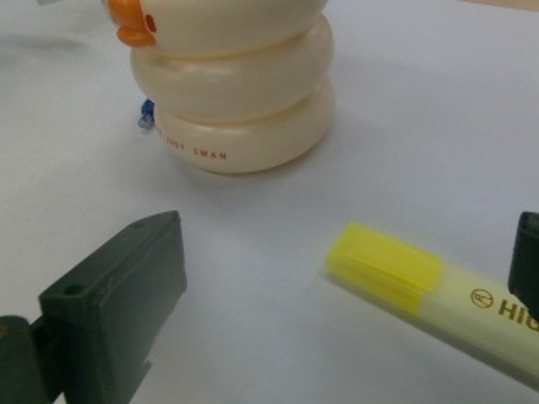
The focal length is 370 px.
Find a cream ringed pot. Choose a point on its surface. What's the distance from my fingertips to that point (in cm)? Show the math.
Where the fingertips would meet: at (341, 229), depth ≈ 11.2 cm
Cream ringed pot: at (234, 83), depth ≈ 15.5 cm
Ahead = object depth - fingertip depth = 15.5 - 11.2 = 4.3 cm
Right of the fingertips ≈ -4.2 cm
Down from the fingertips ≈ -5.9 cm
Distance = √(ahead² + right² + down²) = √(4.3² + (-4.2)² + (-5.9)²) = 8.4 cm
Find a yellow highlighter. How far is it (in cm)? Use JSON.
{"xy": [415, 276], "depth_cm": 13.3}
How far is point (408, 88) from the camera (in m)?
0.248
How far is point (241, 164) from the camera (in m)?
0.183
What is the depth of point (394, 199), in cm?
17.9
